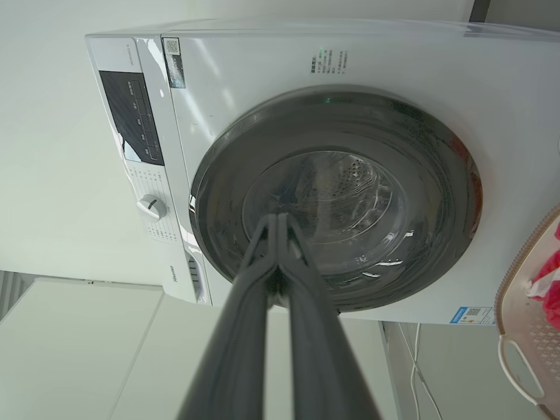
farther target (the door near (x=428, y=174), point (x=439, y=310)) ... point (x=439, y=310)
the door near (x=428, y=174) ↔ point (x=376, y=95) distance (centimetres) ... 15.3
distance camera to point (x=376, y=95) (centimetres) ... 35.5
